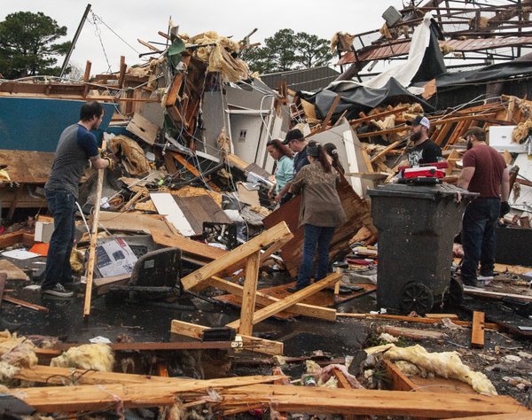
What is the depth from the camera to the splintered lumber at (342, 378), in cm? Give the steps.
Opposite edges: (333, 369), (348, 389)
Actual span parallel to the image plane ≈ 16.2 cm
Span in the image = √((348 - 333)² + (389 - 369)²) = 25 px
Focal length ≈ 580 px
Distance from the camera = focal length × actual span / span in the image = 580 × 16.2 / 25 = 375.8 cm
